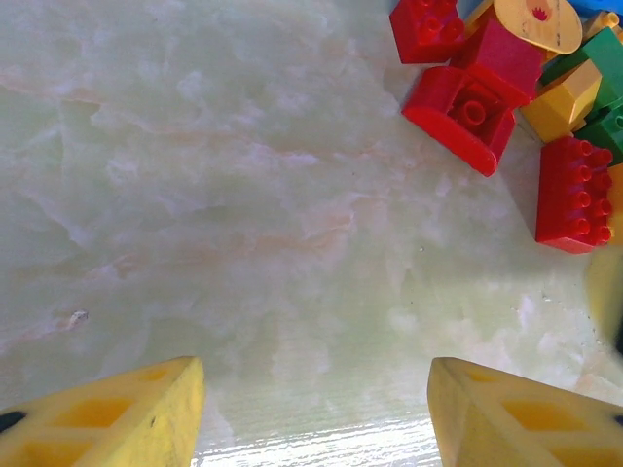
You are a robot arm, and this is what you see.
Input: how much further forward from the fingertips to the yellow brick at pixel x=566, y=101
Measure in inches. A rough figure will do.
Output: About 6 inches, forward only.
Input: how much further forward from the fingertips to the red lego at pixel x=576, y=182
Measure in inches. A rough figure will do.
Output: About 5 inches, forward only.
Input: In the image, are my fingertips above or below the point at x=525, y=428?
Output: In the image, the fingertips are above the point at x=525, y=428.
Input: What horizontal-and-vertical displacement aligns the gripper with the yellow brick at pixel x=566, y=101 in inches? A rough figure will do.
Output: Roughly 6 inches right and 1 inch up.
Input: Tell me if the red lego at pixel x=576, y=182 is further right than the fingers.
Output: Yes
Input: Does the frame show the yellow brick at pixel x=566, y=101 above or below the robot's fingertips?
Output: In the frame, the yellow brick at pixel x=566, y=101 is above the robot's fingertips.
